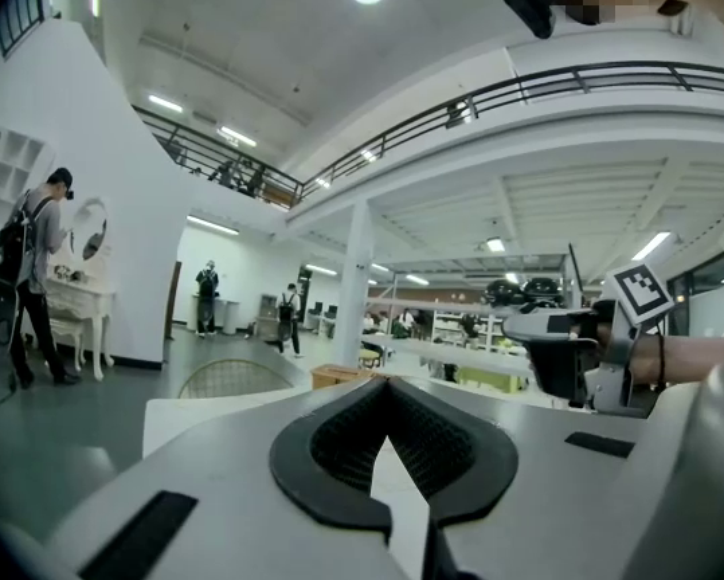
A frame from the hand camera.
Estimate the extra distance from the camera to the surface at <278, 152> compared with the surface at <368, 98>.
3.2 meters

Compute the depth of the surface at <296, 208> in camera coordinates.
3.8 meters

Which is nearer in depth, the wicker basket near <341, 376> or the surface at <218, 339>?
the wicker basket near <341, 376>

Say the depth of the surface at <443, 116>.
2.0 meters

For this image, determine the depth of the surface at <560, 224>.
2.1 meters

